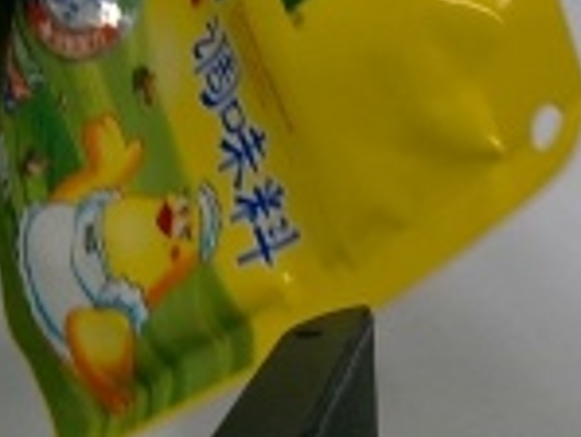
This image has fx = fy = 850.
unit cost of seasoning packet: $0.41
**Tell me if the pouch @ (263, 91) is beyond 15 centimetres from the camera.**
Yes.

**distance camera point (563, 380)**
29.3 centimetres.

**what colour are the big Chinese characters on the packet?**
blue with a white outline

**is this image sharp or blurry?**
blurry, low-res

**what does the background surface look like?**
plain light grey surface

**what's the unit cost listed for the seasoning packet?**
$0.41

